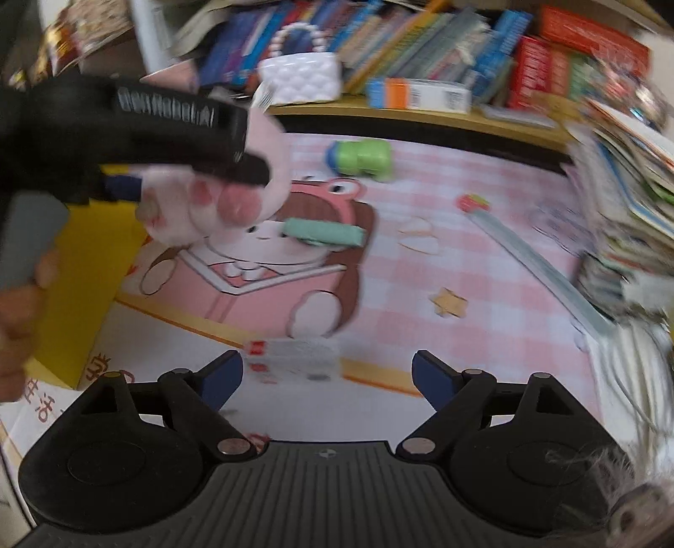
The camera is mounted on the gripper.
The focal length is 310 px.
toy (x, y)	(219, 186)
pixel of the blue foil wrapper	blue foil wrapper not found
yellow box position in the image	(89, 270)
the spot at (295, 533) distance from lens	3.6 cm
